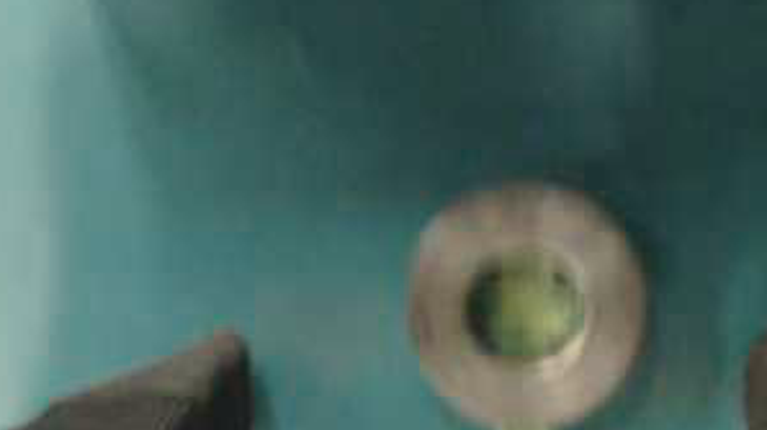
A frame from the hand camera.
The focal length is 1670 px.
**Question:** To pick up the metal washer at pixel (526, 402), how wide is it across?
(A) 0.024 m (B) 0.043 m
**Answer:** A

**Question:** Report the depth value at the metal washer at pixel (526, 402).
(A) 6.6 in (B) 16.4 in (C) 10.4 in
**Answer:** A

